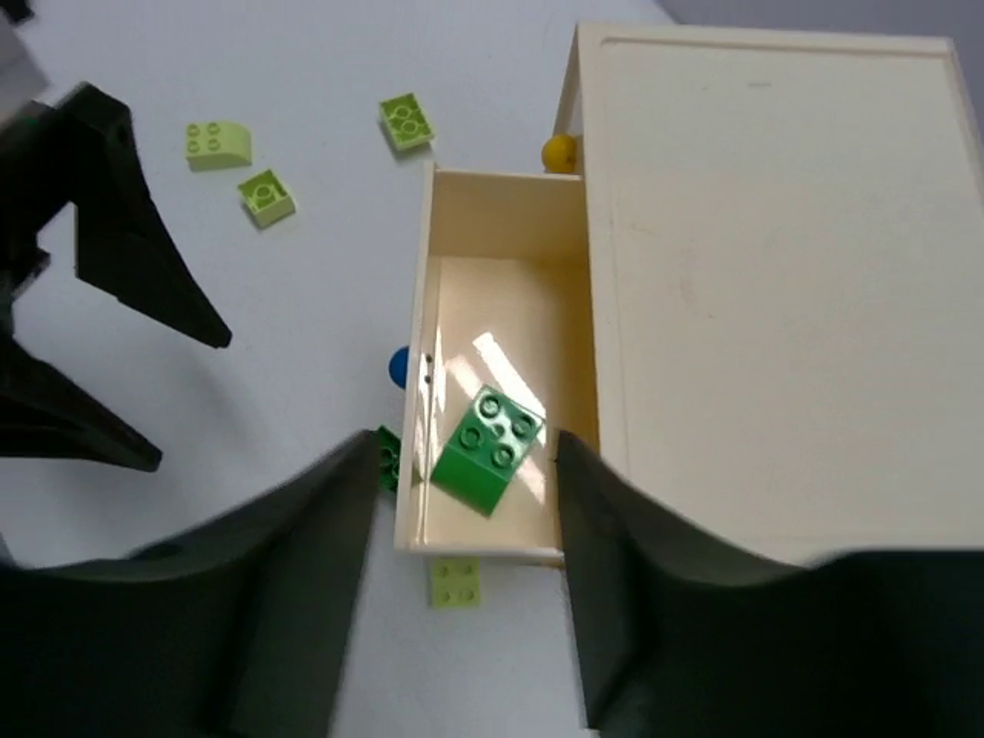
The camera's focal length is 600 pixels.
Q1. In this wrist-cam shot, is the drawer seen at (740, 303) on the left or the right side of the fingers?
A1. I'd say right.

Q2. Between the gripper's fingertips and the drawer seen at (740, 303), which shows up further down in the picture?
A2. The gripper's fingertips are further down in the picture.

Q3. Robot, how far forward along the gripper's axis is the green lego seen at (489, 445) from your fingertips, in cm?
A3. About 5.9 centimetres.

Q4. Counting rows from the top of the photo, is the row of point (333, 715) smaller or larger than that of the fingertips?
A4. The row number is larger for point (333, 715).

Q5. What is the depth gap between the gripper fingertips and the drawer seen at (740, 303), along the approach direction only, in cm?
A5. Around 8.3 centimetres to go.

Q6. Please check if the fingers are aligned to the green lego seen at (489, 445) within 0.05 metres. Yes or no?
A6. No.

